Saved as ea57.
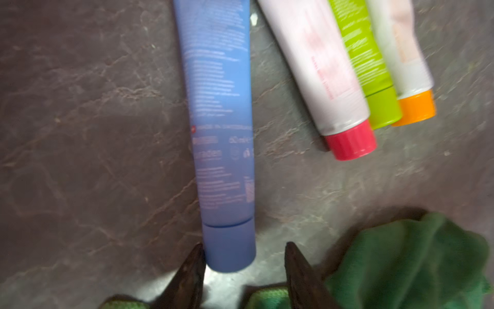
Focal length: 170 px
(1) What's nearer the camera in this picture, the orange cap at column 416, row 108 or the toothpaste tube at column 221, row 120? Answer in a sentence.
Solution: Between the toothpaste tube at column 221, row 120 and the orange cap at column 416, row 108, the nearer to the camera turns out to be the toothpaste tube.
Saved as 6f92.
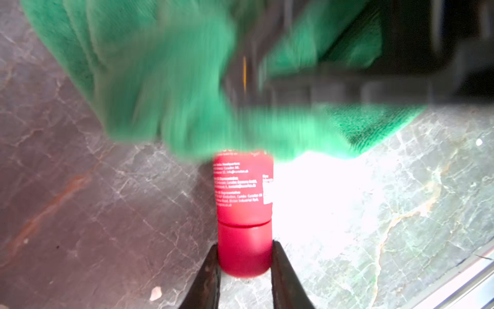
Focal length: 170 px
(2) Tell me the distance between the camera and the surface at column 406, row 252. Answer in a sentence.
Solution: Along the camera's viewing axis, the surface at column 406, row 252 is 0.132 meters out.
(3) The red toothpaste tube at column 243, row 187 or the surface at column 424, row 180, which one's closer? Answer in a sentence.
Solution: Out of the surface at column 424, row 180 and the red toothpaste tube at column 243, row 187, closest to the camera is the red toothpaste tube at column 243, row 187.
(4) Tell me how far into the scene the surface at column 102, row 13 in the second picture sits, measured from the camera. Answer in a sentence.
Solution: Looking through the camera, the surface at column 102, row 13 in the second picture is about 0.082 meters away.
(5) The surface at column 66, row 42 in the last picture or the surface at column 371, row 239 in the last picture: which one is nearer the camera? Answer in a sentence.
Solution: Between the surface at column 66, row 42 in the last picture and the surface at column 371, row 239 in the last picture, the one more in the foreground is the surface at column 66, row 42 in the last picture.
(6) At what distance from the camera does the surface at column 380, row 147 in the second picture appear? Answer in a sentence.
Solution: The surface at column 380, row 147 in the second picture is at a depth of 0.123 meters.
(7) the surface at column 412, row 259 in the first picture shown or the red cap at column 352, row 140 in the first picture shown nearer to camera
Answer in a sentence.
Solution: Of the surface at column 412, row 259 in the first picture shown and the red cap at column 352, row 140 in the first picture shown, nearest the camera position is the red cap at column 352, row 140 in the first picture shown.
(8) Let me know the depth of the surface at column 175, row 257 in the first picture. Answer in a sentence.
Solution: Measured from the camera, the surface at column 175, row 257 in the first picture is 0.104 meters away.
